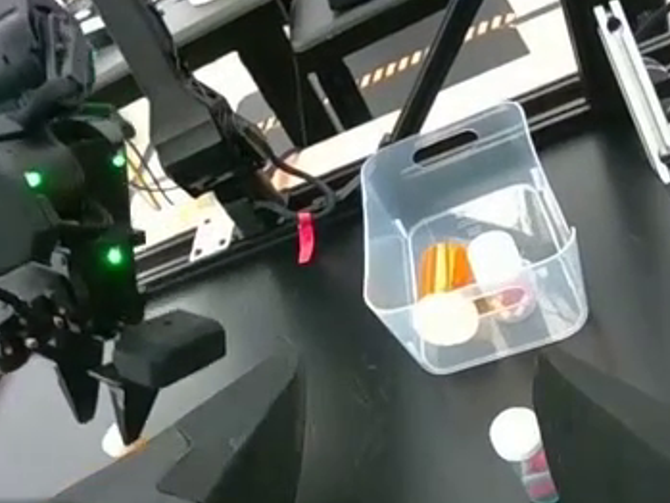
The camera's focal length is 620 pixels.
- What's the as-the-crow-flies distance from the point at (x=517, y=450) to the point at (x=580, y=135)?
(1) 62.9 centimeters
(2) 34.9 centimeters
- 2
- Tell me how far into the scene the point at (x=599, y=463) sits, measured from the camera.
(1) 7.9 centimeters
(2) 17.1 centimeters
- 1
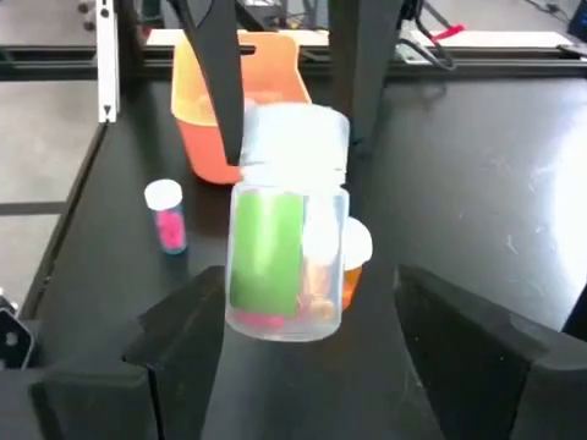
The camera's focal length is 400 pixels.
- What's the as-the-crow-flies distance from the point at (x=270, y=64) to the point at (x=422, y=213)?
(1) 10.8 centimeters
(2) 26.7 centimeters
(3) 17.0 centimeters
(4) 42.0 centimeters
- 2
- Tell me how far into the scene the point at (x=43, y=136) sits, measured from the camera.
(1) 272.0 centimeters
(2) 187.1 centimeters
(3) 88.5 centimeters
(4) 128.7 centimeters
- 2
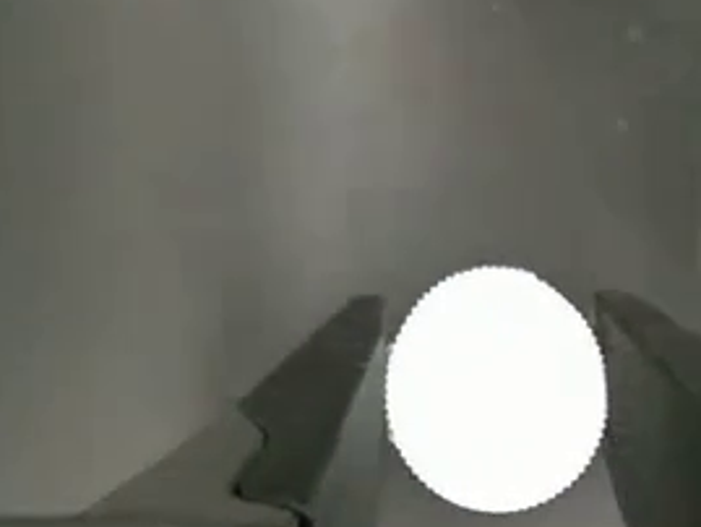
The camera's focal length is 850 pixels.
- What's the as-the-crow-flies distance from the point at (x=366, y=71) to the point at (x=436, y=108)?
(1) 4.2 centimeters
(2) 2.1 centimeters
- 2
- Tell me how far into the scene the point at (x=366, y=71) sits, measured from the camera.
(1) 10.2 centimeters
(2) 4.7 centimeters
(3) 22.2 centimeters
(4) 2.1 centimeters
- 3
